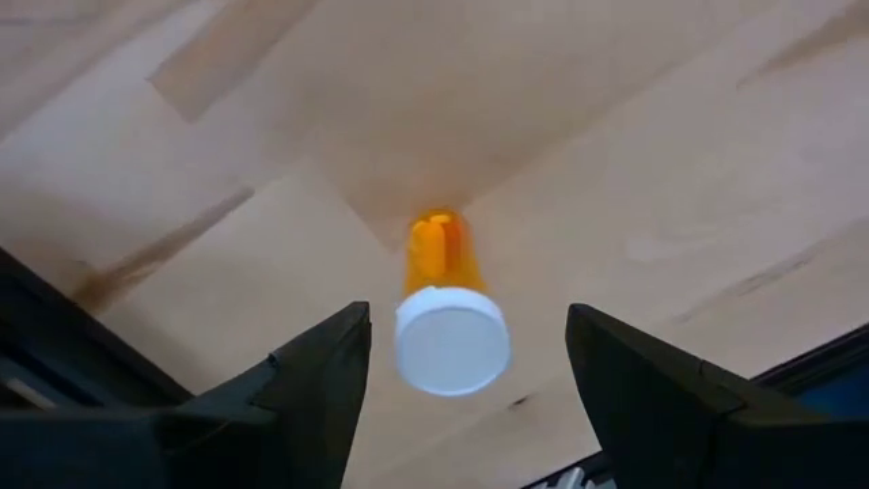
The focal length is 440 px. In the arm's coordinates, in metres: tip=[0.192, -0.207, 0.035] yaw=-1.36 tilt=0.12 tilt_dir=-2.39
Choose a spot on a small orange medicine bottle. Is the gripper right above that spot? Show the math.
Small orange medicine bottle: at (444, 294)
Spot straight below the gripper: (477, 324)
Error right in the picture ≈ -0.008 m
Error up in the picture ≈ 0.010 m
Picture right, in the arm's axes = (cos(yaw), sin(yaw)) = (cos(-1.36), sin(-1.36)) = (0.209, -0.978)
Picture up, in the arm's axes = (-sin(yaw), cos(yaw)) = (0.978, 0.209)
Move = error right * picture right + error up * picture up = -0.008 * (0.209, -0.978) + 0.010 * (0.978, 0.209) = (0.008, 0.010) m
Target = tip + move = (0.192, -0.207) + (0.008, 0.010) = (0.200, -0.197) m
Distance to move = sqrt(0.008^2 + 0.010^2) = 0.013 m
Lined up (within 0.02 m)? 0.013 < 0.02, so yes
